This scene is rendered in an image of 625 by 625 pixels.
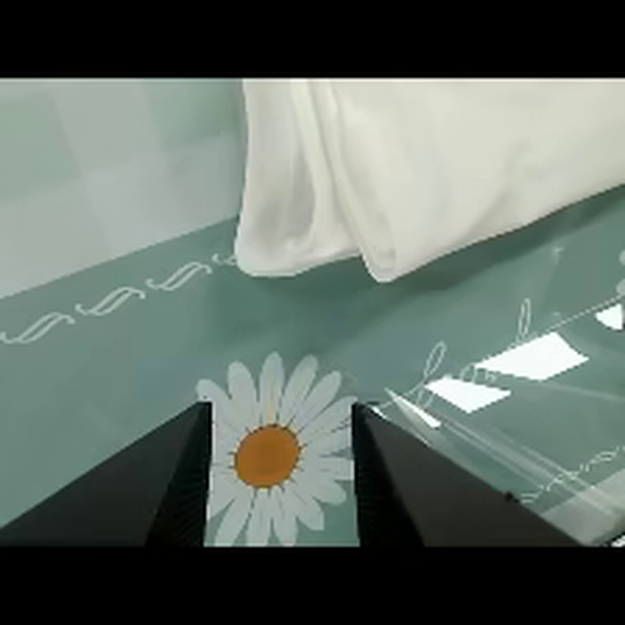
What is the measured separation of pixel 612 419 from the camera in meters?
0.459

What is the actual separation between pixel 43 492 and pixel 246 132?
197 millimetres

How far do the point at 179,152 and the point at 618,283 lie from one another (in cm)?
29.2

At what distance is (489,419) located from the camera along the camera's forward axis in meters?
0.417

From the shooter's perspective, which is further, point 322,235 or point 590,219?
point 590,219

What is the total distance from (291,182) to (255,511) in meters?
0.178

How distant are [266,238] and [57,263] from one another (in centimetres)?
9.9

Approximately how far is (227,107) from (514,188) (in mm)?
166

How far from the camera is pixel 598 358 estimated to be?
43.9 centimetres

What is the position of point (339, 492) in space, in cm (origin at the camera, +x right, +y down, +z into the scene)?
(2.8, 9.7, 38.6)

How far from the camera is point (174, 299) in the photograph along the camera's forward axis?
321mm

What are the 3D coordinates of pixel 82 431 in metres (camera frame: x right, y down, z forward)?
(-0.100, 0.052, 0.321)

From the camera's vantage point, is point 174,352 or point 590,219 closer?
point 174,352

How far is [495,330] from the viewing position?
1.314 ft

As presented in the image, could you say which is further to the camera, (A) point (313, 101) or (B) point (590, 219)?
(B) point (590, 219)

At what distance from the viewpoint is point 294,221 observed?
1.098 feet

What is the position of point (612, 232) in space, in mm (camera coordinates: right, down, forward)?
(200, -56, 417)

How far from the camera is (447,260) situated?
0.376 m

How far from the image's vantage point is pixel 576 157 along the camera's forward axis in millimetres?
380

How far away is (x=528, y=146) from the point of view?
1.210ft
